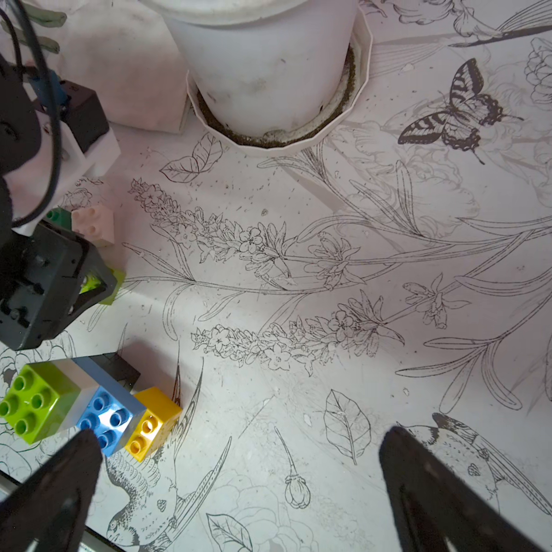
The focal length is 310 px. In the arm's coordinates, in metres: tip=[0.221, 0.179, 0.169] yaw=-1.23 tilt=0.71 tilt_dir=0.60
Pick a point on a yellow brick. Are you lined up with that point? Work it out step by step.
Yellow brick: pixel (152, 422)
Where the gripper would land if lowered straight down: (283, 383)
Error right in the image ≈ -0.092 m
Error up in the image ≈ -0.024 m
Image right, in the arm's axes = (cos(yaw), sin(yaw)) = (cos(-1.23), sin(-1.23)) = (0.334, -0.942)
Image up, in the arm's axes = (-sin(yaw), cos(yaw)) = (0.942, 0.334)
Move = error right × image right + error up × image up = -0.092 × (0.334, -0.942) + (-0.024) × (0.942, 0.334) = (-0.053, 0.079) m
New position = tip + move = (0.221, 0.179) + (-0.053, 0.079) = (0.168, 0.258) m
Length of the move = √((-0.053)² + 0.079²) = 0.095 m
Lined up (within 0.02 m)? 0.095 ≥ 0.02, so no
